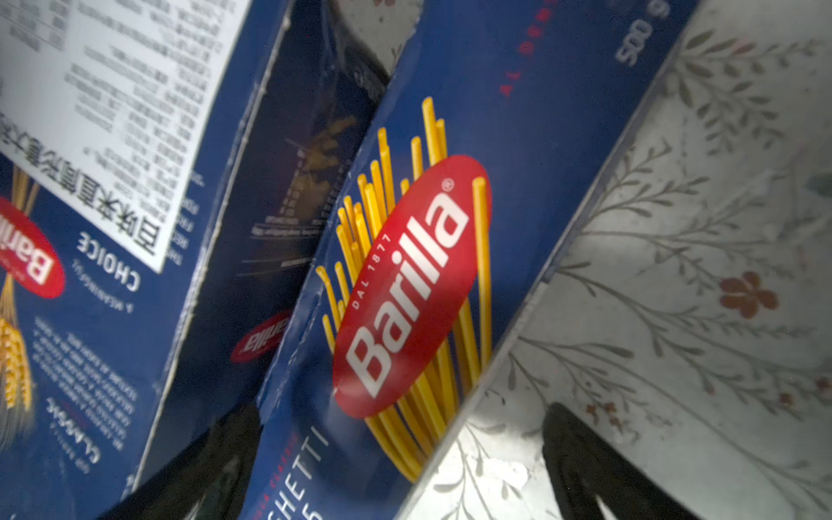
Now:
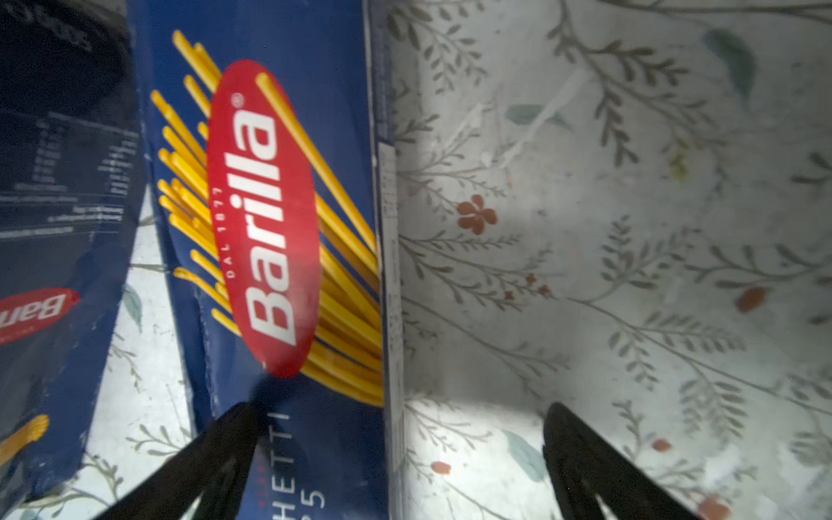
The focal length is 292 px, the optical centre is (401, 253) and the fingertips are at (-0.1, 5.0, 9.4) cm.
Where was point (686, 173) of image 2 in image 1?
out of view
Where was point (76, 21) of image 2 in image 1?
[372, 74]
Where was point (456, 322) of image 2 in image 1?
[702, 414]
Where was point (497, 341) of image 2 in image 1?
[759, 449]
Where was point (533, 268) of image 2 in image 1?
[827, 371]
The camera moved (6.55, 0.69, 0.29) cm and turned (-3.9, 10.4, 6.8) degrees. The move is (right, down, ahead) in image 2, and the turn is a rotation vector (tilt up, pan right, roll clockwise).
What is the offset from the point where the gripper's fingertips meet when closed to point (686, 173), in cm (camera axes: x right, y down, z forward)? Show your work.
Match in image 1: out of view, so can't triangulate
Estimated depth ≈ 10.2 cm
Right of the camera ≈ 10.0 cm
Down from the camera ≈ -2.6 cm
Offset = (right, down, depth) - fingertips = (10.0, -2.6, 10.2) - (-0.1, 5.0, 9.4) = (10.1, -7.6, 0.8) cm
Would closing now pinch that exact spot? no
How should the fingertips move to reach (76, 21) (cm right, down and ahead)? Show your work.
Match in image 1: (372, 74)
Lens distortion: small
Without the rotation = (372, 74) rotated by (3.9, -10.4, -6.8) degrees = (290, 45)
Disparity in x = 290 - 76 = 214 px
Pixels from centre = 290 - 401 = -111 px
Depth = (focal length × move right - pixels from centre × move ahead) / disparity = (292 × 6.55 - (-111) × 0.29) / 214 = (1912.6 - (-32.19)) / 214 = 1944.79 / 214 = 9.1 cm
Right of the camera ≈ -10.1 cm
Down from the camera ≈ -6.8 cm
Offset = (right, down, depth) - fingertips = (-10.1, -6.8, 9.1) - (-0.1, 5.0, 9.4) = (-10.0, -11.8, -0.3) cm
Would closing now pinch that exact spot? no
